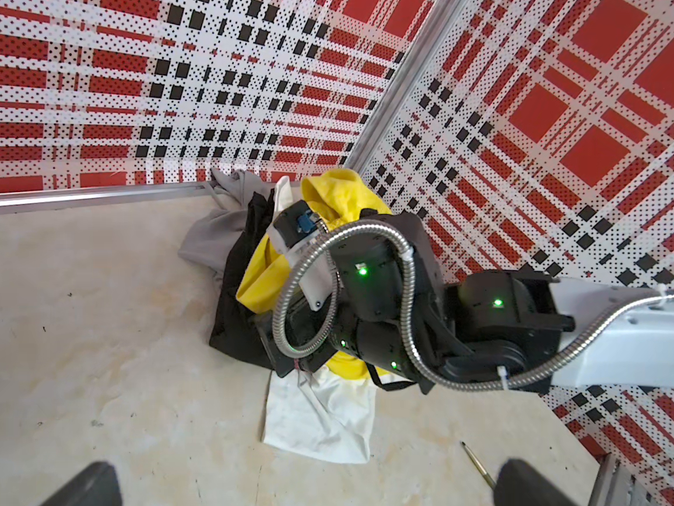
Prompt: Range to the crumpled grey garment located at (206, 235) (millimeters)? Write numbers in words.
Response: five hundred sixty-four millimetres

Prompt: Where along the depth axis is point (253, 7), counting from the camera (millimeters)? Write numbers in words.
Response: five hundred forty-three millimetres

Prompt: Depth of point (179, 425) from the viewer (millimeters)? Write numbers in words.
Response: three hundred eighty-nine millimetres

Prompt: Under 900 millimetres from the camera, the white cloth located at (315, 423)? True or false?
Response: true

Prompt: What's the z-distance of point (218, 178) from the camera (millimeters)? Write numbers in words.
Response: seven hundred three millimetres

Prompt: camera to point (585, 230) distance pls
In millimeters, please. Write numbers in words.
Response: seven hundred seventeen millimetres

